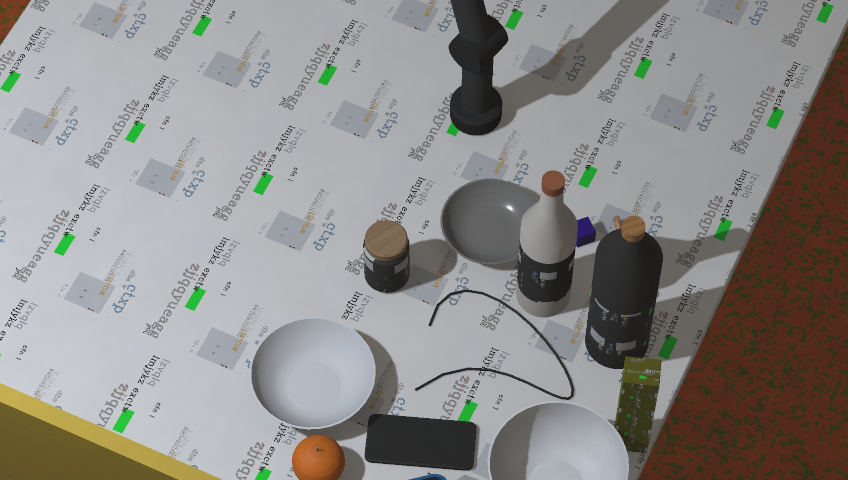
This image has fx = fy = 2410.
- the phone near (420, 442) distance from lens: 10.7 feet.
- the jar near (386, 256) distance from lens: 10.8 feet.
- the bottle near (623, 294) distance from lens: 10.3 feet.
- pixel (725, 411) distance from lens: 13.1 feet.
- pixel (479, 171) distance from lens: 11.4 feet.
- pixel (457, 113) distance from lens: 11.4 feet.
